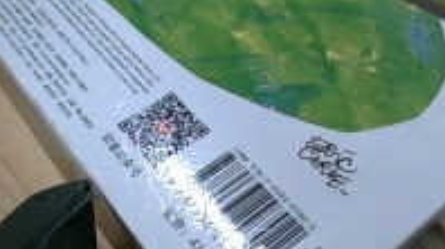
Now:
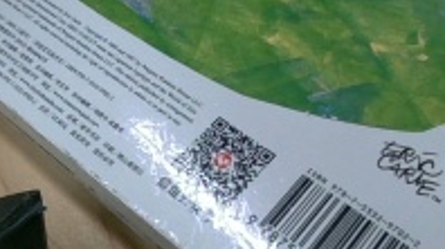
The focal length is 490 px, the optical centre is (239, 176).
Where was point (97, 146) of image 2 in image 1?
[62, 100]
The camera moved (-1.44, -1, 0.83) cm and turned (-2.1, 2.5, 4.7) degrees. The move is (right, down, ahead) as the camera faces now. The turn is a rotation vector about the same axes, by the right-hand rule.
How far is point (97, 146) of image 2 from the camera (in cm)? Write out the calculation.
Match in image 1: (62, 100)
Lens distortion: small
With the camera's turn undone = (62, 100) rotated by (2.1, -2.5, -4.7) degrees = (30, 96)
Shift in x = 30 - 97 = -67 px
Pixels from centre = 30 - 239 = -209 px
Depth = (focal length * move right - pixels from centre * move ahead) / shift = (490 * (-1.44) - (-209) * 0.83) / (-67) = (-705.6 - (-173.47)) / (-67) = -532.13 / (-67) = 7.9 cm
